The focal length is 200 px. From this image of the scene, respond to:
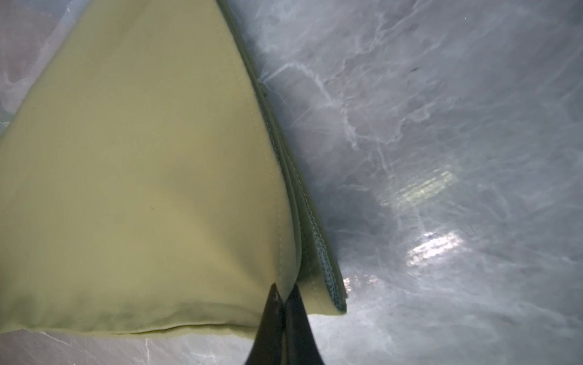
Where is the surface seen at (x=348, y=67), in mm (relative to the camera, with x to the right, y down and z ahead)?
(34, -55, 109)

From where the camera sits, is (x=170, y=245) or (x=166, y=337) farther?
(x=166, y=337)

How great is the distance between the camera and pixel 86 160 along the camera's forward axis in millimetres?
163

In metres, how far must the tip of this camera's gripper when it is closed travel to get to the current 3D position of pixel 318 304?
0.041

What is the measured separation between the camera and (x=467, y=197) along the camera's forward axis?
0.321 feet

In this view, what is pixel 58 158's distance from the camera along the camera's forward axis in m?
0.178

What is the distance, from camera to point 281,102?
0.399ft

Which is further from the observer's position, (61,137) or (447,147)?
(61,137)

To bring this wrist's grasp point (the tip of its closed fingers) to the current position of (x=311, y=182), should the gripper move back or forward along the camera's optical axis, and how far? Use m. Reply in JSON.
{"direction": "forward", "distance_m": 0.027}

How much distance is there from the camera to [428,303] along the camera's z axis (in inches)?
4.26

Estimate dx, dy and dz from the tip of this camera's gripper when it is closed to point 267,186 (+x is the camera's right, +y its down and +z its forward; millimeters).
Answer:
(-9, -45, 28)

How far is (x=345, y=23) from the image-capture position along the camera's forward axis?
107 millimetres

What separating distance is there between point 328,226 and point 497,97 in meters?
0.097

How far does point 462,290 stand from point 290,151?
0.111 meters

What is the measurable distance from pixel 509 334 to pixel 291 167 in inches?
5.17

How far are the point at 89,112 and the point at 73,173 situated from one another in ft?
0.178

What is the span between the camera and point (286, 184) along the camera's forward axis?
0.118 metres

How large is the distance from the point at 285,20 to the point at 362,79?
5.4cm

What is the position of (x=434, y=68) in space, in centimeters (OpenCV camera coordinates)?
(7.1, -4.8, 9.7)

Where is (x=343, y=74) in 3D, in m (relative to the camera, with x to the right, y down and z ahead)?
(0.032, -0.051, 0.110)

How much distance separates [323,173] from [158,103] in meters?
0.113

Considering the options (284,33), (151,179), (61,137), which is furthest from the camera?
(61,137)

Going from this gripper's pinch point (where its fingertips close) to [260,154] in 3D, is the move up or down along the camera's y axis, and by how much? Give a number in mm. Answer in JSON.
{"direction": "up", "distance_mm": 63}

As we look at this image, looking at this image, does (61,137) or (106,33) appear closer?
(106,33)

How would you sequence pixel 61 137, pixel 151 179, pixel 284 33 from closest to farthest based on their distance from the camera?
pixel 284 33
pixel 151 179
pixel 61 137

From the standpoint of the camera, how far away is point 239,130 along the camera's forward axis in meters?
0.123

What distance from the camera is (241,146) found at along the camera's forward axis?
0.124 m
